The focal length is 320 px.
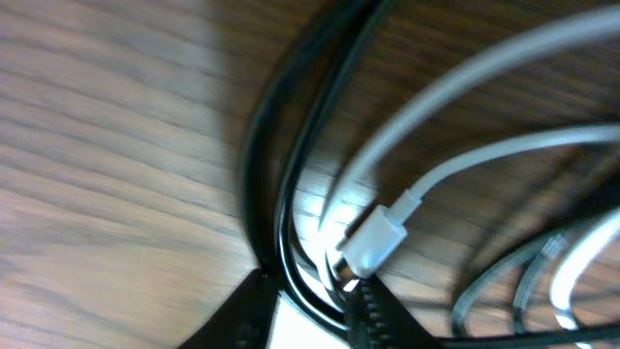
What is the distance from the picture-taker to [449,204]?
7.8 centimetres

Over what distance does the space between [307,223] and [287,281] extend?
0.021 metres

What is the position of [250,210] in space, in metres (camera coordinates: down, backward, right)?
(0.010, -0.085, -0.017)

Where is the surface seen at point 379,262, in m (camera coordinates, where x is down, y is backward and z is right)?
(0.024, -0.085, 0.018)

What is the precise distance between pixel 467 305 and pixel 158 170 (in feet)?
0.324

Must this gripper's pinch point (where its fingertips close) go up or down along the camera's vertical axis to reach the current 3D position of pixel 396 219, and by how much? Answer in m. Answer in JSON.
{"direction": "up", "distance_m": 0.022}

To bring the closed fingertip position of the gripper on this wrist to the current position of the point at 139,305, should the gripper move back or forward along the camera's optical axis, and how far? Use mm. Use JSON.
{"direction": "forward", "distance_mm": 20}

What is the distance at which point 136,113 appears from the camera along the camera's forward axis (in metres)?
0.073

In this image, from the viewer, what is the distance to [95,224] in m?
0.094

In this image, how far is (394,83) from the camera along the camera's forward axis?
0.064 metres

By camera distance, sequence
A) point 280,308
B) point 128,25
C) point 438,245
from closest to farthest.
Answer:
1. point 128,25
2. point 438,245
3. point 280,308

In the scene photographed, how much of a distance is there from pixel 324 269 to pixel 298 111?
4.9cm

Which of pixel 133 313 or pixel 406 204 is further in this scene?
pixel 133 313

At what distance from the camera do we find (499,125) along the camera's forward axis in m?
0.066

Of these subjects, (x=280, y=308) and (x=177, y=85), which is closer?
(x=177, y=85)

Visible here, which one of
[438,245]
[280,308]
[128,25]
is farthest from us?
[280,308]

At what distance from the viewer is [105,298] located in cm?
11.5

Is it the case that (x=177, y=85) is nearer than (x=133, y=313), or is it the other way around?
(x=177, y=85)

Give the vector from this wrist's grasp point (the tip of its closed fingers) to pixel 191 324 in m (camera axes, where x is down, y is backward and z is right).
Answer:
(0.023, -0.023, -0.045)

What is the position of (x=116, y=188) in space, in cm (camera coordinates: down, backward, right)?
(0.4, -8.6, -5.4)

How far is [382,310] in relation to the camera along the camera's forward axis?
68 mm

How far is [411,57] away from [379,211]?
0.037 meters

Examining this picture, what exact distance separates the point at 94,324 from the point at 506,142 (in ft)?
0.518

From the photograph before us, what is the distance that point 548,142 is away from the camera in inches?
2.62

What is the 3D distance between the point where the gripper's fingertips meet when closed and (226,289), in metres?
0.030

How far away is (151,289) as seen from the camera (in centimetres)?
10.9

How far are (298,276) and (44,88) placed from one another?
0.262 feet
